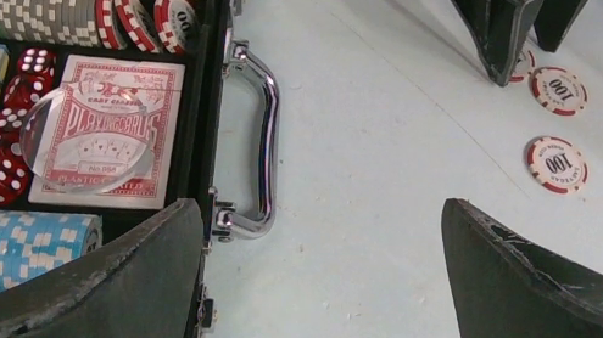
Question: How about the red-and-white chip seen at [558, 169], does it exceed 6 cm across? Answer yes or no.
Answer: No.

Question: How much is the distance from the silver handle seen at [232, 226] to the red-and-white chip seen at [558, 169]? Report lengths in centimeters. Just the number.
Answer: 21.4

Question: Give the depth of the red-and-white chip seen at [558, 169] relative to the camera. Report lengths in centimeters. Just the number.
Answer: 33.8

